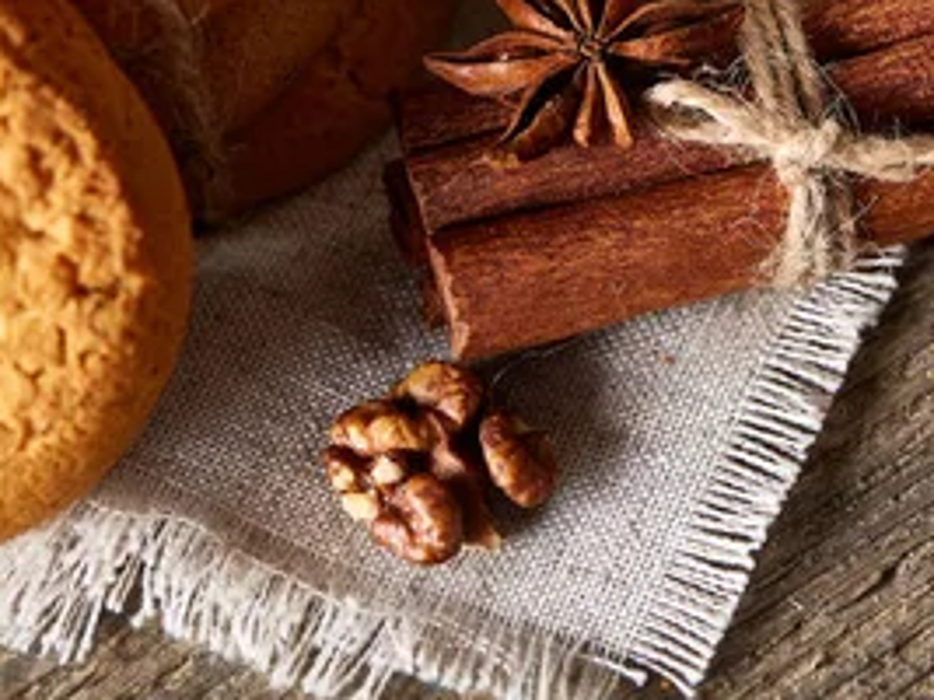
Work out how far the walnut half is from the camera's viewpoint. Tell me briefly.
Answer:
In camera coordinates, the walnut half has a depth of 15.4 in.
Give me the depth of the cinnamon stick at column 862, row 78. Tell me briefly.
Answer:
Along the camera's viewing axis, the cinnamon stick at column 862, row 78 is 15.9 in out.
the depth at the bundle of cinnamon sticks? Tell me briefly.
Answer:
The bundle of cinnamon sticks sits 15.7 in from the camera.
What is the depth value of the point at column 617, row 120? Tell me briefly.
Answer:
The distance from the camera to the point at column 617, row 120 is 15.5 in.
